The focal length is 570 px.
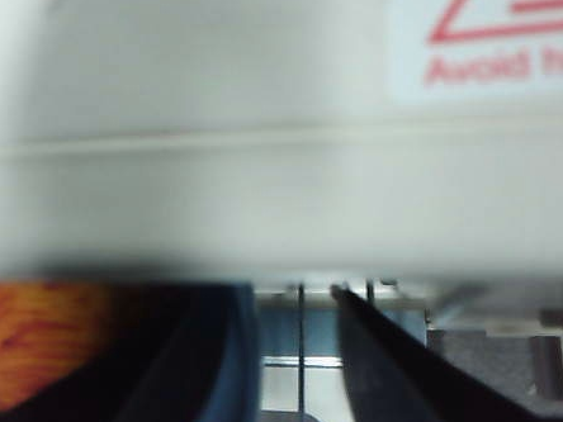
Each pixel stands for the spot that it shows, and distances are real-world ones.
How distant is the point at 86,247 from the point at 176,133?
0.013m

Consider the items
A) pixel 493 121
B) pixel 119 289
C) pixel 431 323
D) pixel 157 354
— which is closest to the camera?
pixel 493 121

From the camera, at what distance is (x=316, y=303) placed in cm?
20.9

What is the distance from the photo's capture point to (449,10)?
1.85 inches

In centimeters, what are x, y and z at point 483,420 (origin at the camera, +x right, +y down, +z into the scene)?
(2.6, 2.7, 7.6)

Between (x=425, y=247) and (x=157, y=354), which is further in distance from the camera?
(x=157, y=354)

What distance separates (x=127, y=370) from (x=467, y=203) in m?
0.066

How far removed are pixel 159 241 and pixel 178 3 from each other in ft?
0.073

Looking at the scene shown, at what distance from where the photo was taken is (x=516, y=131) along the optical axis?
45mm

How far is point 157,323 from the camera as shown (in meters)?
0.110

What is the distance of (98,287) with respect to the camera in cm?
12.2

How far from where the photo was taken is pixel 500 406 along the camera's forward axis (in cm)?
8.4

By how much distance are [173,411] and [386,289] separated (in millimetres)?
106

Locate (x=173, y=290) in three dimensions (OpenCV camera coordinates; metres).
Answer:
(-0.024, 0.018, 0.126)

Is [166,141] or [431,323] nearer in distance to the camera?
[166,141]

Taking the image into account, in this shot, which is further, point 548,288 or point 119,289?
point 119,289

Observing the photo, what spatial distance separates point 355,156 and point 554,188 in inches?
0.61

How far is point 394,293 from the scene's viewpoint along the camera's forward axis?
19.9 cm

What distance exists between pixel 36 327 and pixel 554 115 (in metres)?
0.106

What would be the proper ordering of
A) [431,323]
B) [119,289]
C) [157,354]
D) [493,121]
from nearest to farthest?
[493,121], [157,354], [119,289], [431,323]

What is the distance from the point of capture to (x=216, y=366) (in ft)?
0.427

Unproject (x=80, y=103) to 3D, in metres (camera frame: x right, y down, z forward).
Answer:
(-0.019, -0.010, 0.054)

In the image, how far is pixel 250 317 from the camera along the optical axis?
14.2cm
